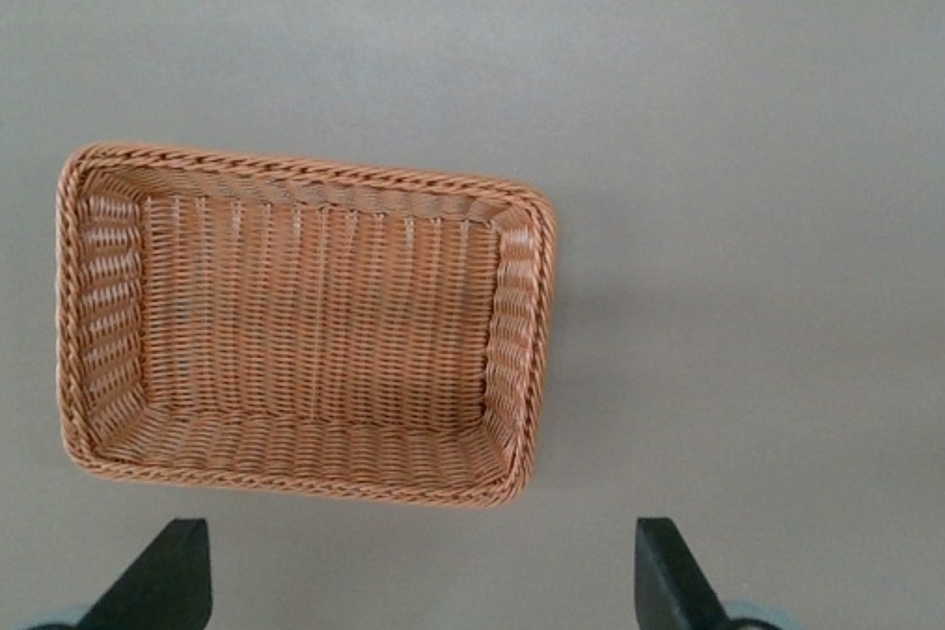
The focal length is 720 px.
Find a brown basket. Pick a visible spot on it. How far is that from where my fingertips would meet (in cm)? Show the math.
Where the fingertips would meet: at (424, 534), depth ≈ 16.4 cm
Brown basket: at (301, 327), depth ≈ 56.5 cm
Ahead = object depth − fingertip depth = 56.5 − 16.4 = 40.1 cm
Right of the fingertips ≈ -12.2 cm
Down from the fingertips ≈ -1.1 cm
Straight-line distance = √(ahead² + right² + down²) = √(40.1² + (-12.2)² + (-1.1)²) = 41.9 cm
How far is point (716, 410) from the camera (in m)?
0.592
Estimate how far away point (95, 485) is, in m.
0.585
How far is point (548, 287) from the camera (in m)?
0.506
